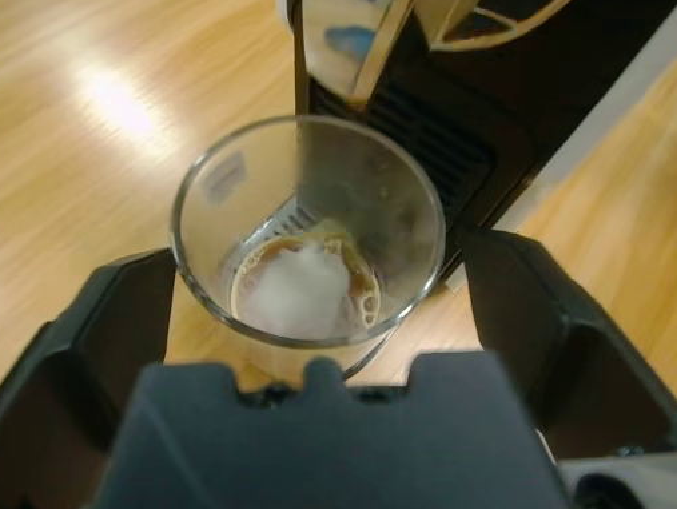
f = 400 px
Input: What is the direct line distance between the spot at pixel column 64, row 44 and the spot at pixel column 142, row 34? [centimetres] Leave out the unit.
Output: 5
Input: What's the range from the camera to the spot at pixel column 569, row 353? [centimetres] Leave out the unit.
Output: 8
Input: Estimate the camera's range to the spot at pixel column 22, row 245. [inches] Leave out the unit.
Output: 8
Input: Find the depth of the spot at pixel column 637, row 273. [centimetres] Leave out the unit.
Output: 24
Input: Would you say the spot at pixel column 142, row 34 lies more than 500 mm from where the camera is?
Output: No
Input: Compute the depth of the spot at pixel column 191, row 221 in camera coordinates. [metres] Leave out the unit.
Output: 0.11
